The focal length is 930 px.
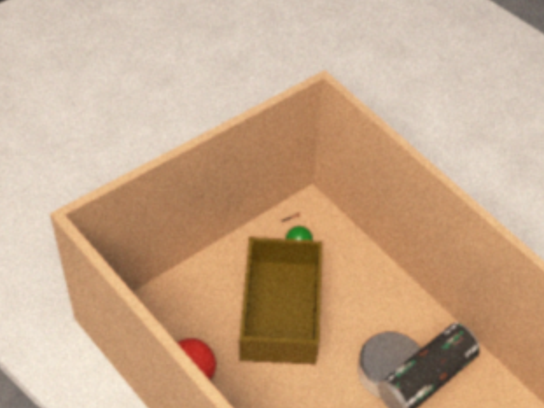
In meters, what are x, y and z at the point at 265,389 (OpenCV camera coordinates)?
(-0.008, 0.233, 1.187)

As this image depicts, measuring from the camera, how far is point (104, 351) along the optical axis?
1.204 m

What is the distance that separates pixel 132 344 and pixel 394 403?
31.3 centimetres

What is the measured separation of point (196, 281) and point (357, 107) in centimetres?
32.1

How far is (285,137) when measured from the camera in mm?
1267

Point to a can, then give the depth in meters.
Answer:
[429,370], 1.113 meters

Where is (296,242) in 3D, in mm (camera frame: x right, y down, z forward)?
(34, 52, 1266)

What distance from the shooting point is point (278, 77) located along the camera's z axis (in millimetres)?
1543

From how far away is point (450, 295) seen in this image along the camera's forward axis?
1.238 meters

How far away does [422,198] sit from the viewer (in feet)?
3.872

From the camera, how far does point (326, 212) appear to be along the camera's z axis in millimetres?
1367

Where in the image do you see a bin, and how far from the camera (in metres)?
(282, 302), 1.265 metres

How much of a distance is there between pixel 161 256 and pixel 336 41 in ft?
1.810

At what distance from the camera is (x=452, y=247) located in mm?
1179

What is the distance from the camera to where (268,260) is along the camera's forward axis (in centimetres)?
130.0
